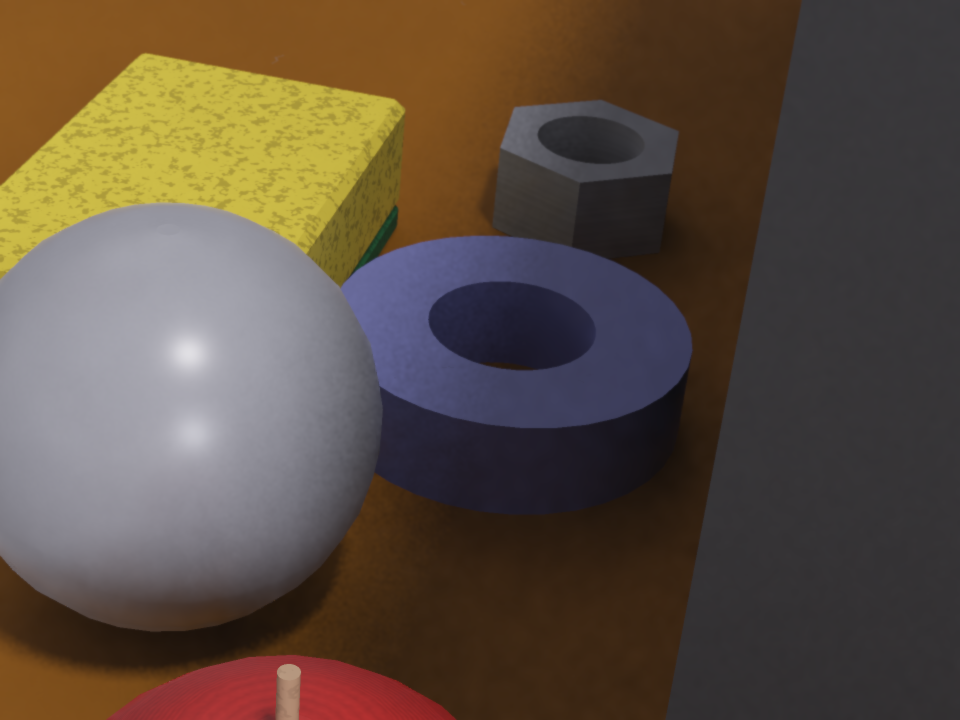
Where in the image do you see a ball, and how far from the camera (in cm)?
(178,416), 25.6 cm

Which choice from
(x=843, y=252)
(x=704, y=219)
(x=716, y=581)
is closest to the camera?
(x=843, y=252)

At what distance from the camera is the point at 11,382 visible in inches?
10.27

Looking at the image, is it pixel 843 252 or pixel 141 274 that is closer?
pixel 843 252

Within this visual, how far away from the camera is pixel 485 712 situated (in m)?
0.287

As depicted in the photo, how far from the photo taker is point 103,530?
0.851 ft

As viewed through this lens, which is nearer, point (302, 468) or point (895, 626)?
point (895, 626)

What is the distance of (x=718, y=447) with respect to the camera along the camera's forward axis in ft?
0.544

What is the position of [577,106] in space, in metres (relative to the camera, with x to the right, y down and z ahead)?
(0.023, -0.059, 0.430)

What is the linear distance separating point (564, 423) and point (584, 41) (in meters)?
0.220

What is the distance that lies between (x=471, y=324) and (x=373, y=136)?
0.048 meters

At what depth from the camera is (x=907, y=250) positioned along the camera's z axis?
0.152 m

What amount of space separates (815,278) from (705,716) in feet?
0.167

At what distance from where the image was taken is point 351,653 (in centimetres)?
29.5

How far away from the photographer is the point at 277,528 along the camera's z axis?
267 mm

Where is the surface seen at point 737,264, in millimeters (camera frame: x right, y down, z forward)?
(58, -22, 415)

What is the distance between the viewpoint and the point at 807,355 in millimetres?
159

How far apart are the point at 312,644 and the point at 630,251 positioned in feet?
0.488
